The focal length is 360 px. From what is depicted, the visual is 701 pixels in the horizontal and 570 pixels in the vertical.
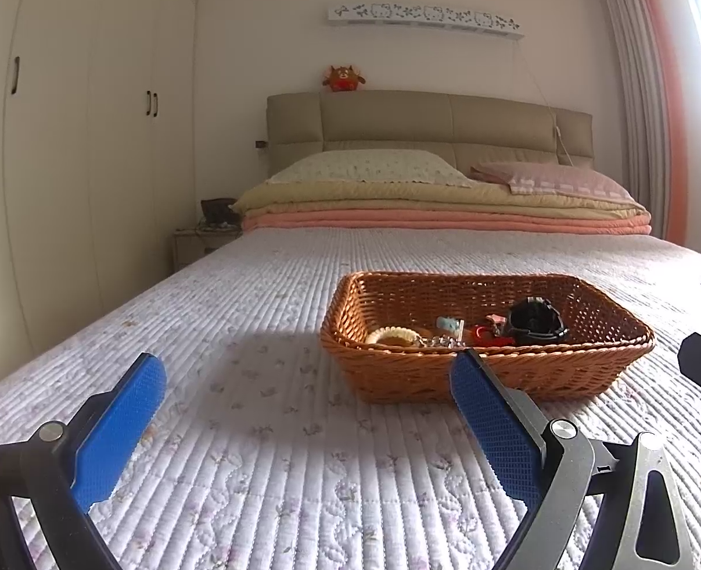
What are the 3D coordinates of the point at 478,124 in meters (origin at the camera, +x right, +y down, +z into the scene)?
(0.681, -0.806, 1.634)

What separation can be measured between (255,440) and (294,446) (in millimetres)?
28

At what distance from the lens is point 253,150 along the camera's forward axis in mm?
1855

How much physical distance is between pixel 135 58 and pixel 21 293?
113.7 centimetres

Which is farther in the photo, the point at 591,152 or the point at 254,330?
the point at 591,152

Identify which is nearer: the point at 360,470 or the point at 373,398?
the point at 360,470

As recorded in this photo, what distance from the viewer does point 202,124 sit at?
181.1 centimetres

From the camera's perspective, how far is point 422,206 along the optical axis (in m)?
1.190

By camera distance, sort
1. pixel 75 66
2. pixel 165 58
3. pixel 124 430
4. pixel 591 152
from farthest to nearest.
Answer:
pixel 591 152 → pixel 165 58 → pixel 75 66 → pixel 124 430

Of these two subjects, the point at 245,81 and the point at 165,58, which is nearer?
the point at 165,58

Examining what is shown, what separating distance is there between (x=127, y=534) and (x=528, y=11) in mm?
2610

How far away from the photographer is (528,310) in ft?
1.016

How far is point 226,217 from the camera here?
1.873 meters

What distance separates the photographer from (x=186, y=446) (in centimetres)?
20.7

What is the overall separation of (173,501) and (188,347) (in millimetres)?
209

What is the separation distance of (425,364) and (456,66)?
200.5 centimetres

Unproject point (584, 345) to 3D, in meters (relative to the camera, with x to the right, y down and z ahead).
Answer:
(0.172, 0.047, 0.218)

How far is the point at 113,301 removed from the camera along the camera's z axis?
48.06 inches

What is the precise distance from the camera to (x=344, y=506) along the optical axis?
0.574ft

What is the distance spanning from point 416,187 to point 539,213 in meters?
0.490

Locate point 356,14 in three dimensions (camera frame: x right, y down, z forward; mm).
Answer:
(77, -1465, 1557)

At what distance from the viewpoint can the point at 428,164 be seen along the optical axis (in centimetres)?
122.4

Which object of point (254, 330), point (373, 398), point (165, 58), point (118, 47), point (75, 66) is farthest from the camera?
point (165, 58)
